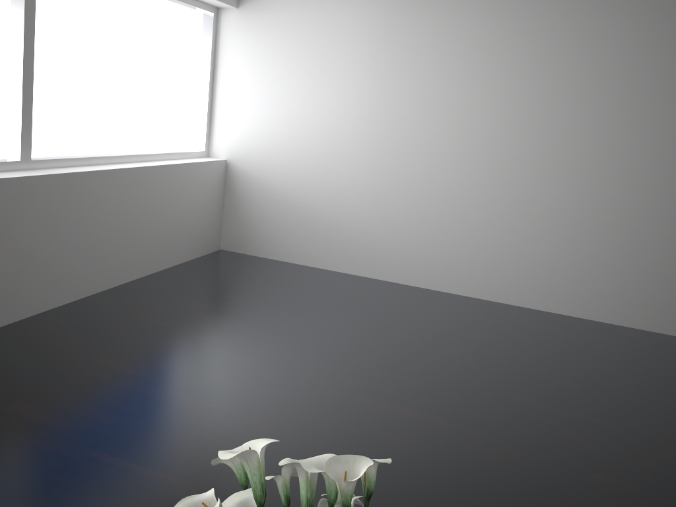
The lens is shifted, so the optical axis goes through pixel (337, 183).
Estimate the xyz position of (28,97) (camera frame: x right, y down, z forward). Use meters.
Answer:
(-1.90, -0.53, 3.58)

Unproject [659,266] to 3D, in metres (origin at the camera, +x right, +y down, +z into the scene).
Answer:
(2.38, 0.61, 4.30)

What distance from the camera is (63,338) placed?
329cm

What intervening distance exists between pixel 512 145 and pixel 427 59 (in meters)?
0.98

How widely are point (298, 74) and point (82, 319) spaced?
2698 millimetres

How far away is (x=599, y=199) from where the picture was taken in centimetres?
440

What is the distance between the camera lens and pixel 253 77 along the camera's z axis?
532 centimetres

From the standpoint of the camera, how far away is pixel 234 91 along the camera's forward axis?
540 cm

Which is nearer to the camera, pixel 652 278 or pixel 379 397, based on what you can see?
pixel 379 397

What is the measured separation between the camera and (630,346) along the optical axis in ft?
13.1

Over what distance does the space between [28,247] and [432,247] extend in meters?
2.99

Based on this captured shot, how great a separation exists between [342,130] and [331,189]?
53 centimetres

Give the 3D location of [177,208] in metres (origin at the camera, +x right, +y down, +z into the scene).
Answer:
(-1.33, 0.20, 4.85)

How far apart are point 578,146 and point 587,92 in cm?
40

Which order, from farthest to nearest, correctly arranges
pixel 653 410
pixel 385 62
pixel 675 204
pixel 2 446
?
pixel 385 62 > pixel 675 204 > pixel 653 410 > pixel 2 446

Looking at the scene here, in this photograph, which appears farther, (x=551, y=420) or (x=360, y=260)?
(x=360, y=260)

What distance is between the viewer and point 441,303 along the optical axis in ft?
15.0

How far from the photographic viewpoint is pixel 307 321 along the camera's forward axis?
3.90 meters

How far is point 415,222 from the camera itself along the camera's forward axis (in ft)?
16.1

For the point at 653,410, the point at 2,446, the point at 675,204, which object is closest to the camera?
the point at 2,446

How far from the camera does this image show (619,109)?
170 inches

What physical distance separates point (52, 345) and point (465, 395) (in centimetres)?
224

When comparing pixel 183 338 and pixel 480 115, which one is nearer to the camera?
pixel 183 338
